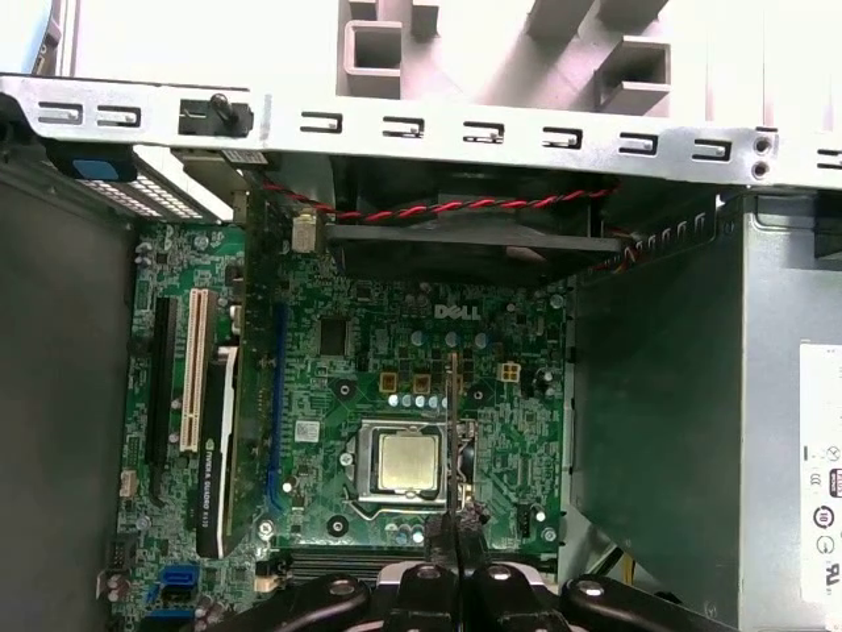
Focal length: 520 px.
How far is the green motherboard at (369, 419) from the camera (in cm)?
28.9
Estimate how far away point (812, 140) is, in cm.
14.9
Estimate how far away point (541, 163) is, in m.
0.143
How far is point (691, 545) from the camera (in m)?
0.180
